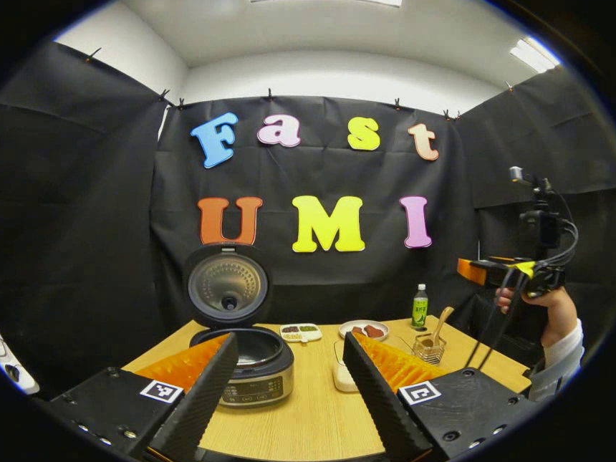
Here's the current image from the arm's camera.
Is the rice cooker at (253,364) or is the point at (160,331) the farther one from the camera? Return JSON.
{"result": "point at (160,331)"}

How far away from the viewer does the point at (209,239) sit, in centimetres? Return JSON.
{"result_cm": 100.1}

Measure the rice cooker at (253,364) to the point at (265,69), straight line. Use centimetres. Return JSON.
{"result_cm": 206.1}

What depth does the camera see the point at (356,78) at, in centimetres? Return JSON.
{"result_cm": 124.9}

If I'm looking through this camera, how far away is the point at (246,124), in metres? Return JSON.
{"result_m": 1.063}

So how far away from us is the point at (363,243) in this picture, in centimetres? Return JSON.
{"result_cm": 104.1}

